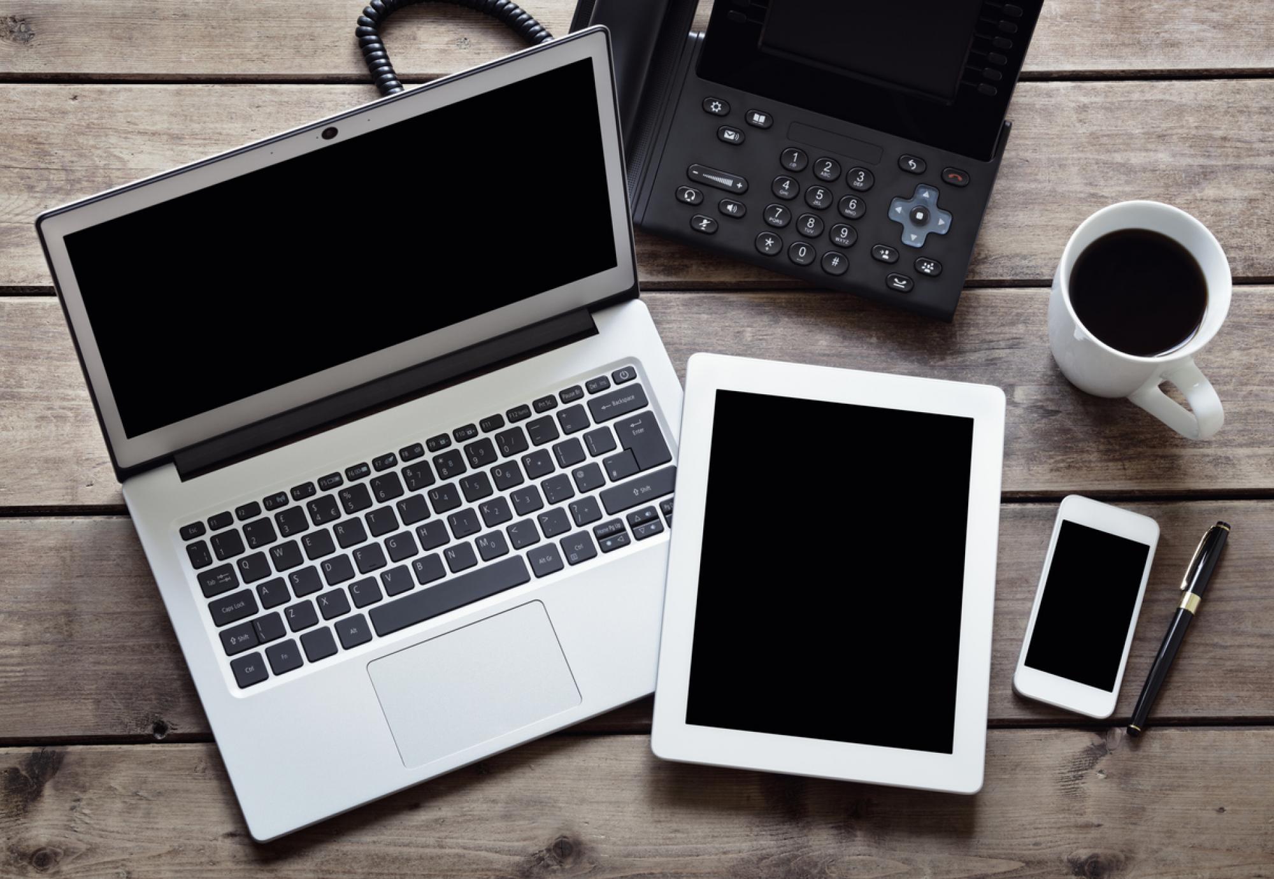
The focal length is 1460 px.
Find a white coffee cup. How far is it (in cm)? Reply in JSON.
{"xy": [1130, 367], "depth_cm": 83.0}
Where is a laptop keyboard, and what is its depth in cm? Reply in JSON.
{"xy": [432, 526], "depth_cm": 84.6}
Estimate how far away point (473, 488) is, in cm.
85.3
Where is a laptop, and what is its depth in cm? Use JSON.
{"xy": [387, 423], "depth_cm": 86.2}
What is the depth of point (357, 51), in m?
0.938
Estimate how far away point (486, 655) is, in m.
0.834
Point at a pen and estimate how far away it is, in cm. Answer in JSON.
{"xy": [1181, 619], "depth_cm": 86.4}
